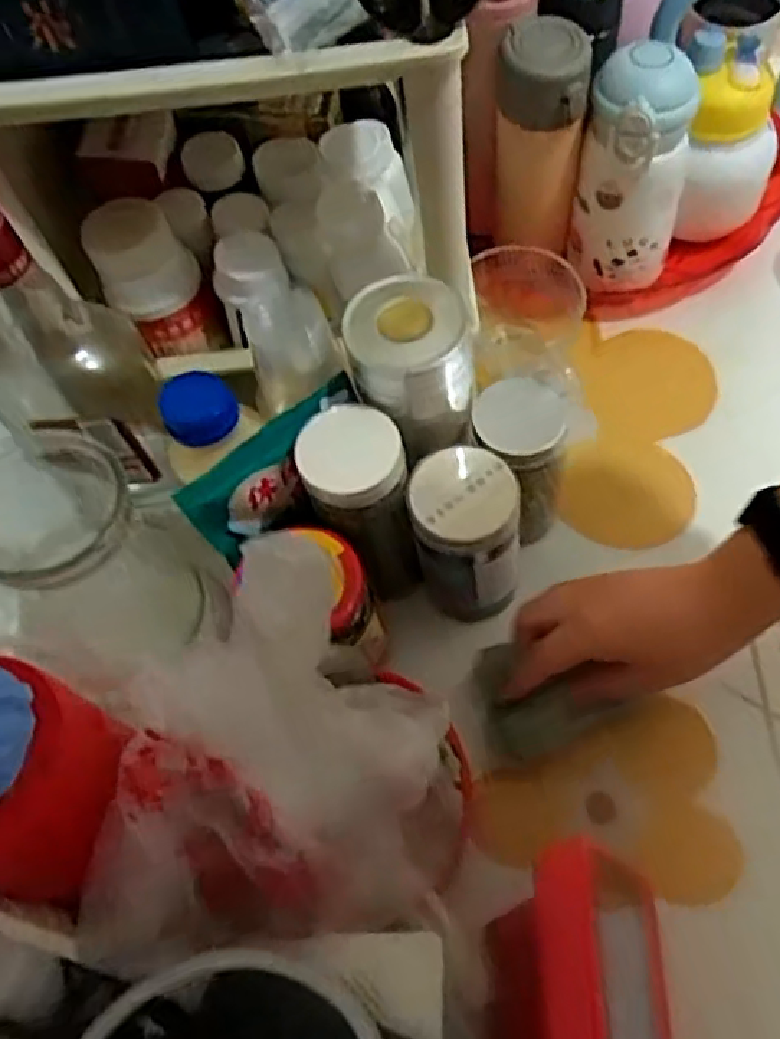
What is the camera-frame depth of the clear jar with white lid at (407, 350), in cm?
48.1
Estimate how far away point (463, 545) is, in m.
0.496
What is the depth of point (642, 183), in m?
0.587
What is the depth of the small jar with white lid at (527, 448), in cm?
55.0
